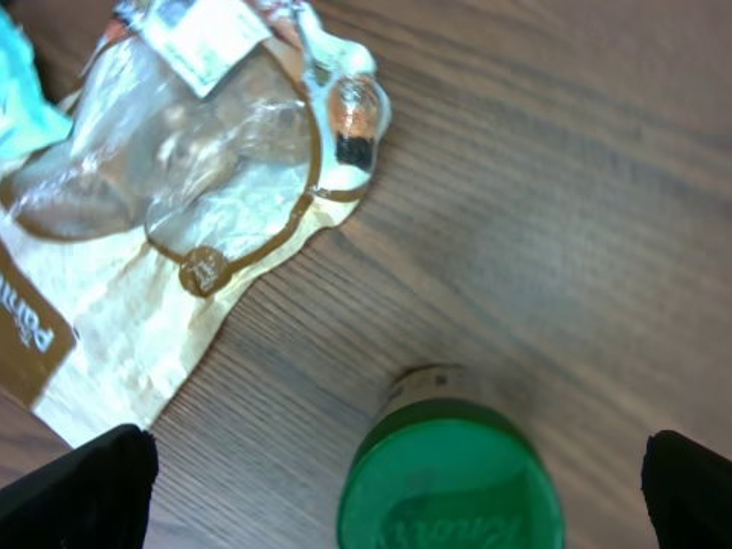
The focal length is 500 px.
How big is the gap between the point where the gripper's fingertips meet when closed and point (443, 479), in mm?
48

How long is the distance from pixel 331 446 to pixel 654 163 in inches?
7.62

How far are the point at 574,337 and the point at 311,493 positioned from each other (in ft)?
0.454

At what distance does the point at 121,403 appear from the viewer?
22.2 centimetres

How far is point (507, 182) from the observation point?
0.218m

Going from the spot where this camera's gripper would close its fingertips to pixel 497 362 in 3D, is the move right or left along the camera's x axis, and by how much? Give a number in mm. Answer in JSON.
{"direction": "right", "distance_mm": 51}

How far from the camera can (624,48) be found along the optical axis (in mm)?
212

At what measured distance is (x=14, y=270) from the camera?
0.213m

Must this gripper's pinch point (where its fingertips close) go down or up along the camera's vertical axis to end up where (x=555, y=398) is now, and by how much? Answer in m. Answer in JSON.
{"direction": "down", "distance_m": 0.021}

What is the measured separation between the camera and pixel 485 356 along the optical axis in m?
0.219

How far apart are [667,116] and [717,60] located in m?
0.034

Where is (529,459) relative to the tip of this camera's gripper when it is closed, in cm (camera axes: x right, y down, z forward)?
(3.7, 1.6, 3.7)

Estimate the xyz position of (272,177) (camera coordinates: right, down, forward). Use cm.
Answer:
(-3.9, -4.1, 21.3)

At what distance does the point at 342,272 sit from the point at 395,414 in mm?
86

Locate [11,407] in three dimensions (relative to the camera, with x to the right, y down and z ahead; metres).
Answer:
(-0.168, 0.063, 0.249)

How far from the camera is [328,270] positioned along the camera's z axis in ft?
0.750

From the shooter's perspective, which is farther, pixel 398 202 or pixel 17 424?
pixel 17 424

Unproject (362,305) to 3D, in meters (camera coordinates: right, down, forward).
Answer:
(-0.001, 0.014, 0.226)

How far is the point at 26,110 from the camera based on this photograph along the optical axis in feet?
0.750

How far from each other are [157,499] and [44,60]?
0.215m

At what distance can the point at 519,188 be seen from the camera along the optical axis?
0.714ft

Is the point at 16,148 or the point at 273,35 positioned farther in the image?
the point at 16,148

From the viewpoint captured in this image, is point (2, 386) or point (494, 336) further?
point (2, 386)

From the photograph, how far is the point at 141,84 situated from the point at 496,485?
20.9 centimetres

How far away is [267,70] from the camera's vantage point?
0.203 metres
